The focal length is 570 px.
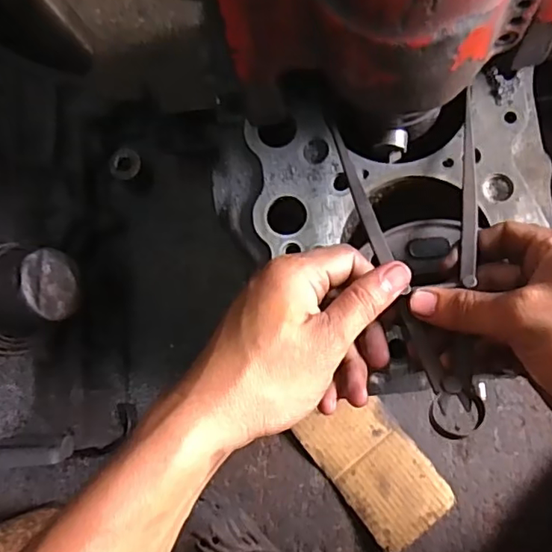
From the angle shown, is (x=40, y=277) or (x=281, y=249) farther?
(x=40, y=277)

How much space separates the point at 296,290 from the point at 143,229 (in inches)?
18.29

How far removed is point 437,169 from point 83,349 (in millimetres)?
437

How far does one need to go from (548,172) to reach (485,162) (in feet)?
0.181

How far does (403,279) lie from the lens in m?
0.288

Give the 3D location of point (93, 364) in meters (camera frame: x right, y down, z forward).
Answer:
(-0.196, 0.098, 0.638)

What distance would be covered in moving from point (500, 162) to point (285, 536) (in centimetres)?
47.1

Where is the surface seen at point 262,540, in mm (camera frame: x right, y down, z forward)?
(-12, 277, 586)

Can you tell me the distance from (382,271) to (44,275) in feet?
1.069

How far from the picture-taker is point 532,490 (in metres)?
0.585

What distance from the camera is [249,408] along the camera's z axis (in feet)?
0.828

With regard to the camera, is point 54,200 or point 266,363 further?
point 54,200

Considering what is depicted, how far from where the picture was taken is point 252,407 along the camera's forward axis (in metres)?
0.252

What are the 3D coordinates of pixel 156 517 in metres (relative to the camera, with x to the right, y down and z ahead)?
(-0.050, 0.103, 0.244)

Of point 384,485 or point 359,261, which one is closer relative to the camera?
point 359,261

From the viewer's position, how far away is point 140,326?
0.685m

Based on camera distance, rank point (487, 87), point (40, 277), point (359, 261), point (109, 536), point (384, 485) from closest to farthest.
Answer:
point (109, 536) < point (359, 261) < point (487, 87) < point (40, 277) < point (384, 485)

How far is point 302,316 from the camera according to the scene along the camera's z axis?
266 mm

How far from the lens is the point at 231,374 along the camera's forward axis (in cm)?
25.5

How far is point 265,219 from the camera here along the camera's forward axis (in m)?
0.367

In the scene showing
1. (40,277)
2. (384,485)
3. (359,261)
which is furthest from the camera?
(384,485)

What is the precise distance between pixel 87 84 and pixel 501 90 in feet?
1.584

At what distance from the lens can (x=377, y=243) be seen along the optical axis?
0.321 metres
